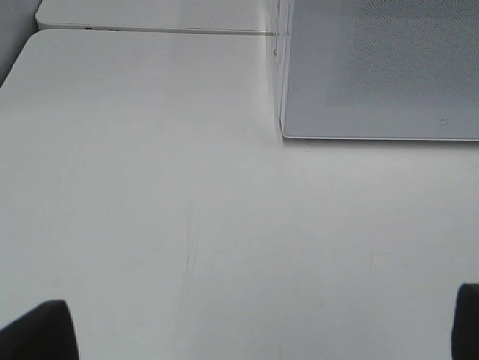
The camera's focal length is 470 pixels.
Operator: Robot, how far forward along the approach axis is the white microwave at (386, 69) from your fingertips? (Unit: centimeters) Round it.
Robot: Approx. 41cm.
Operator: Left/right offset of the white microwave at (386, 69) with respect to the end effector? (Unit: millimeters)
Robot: 128mm right.
